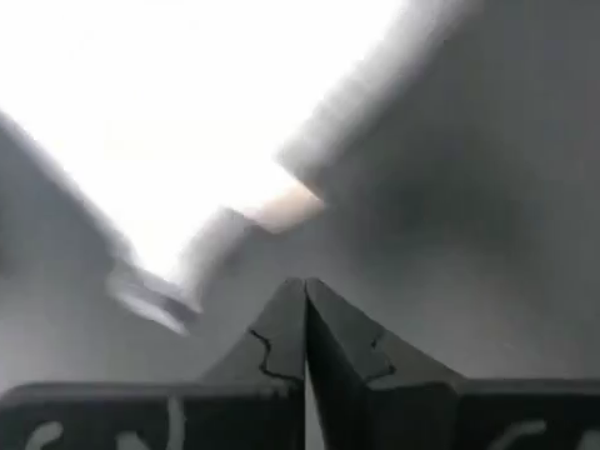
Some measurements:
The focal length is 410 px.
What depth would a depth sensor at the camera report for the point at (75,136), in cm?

17.9

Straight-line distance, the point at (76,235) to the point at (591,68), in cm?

21.8

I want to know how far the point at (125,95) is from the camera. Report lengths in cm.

17.1

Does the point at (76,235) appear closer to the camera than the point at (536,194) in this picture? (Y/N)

N

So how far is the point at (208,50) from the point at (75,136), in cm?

7.5

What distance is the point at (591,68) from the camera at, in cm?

14.1

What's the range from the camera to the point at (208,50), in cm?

16.2

